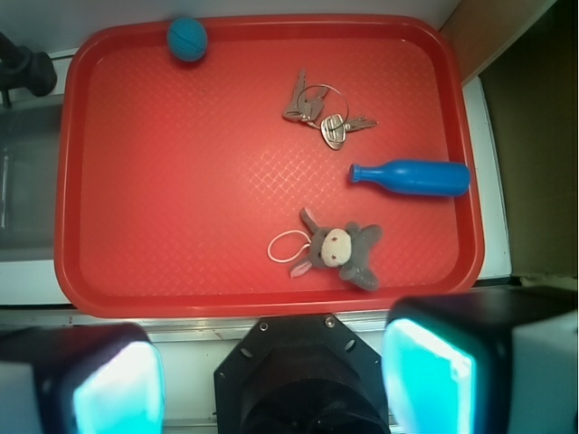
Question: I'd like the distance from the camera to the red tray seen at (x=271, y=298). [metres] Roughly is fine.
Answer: Looks like 0.28 metres.

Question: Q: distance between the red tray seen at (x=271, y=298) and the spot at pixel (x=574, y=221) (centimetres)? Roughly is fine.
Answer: Around 28 centimetres, point to point.

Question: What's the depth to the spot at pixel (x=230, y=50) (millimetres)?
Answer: Approximately 317 millimetres.

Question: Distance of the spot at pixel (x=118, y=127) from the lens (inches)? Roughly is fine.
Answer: Roughly 12 inches.

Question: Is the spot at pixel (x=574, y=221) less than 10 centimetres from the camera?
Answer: No.

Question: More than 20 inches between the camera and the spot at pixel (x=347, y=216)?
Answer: No.

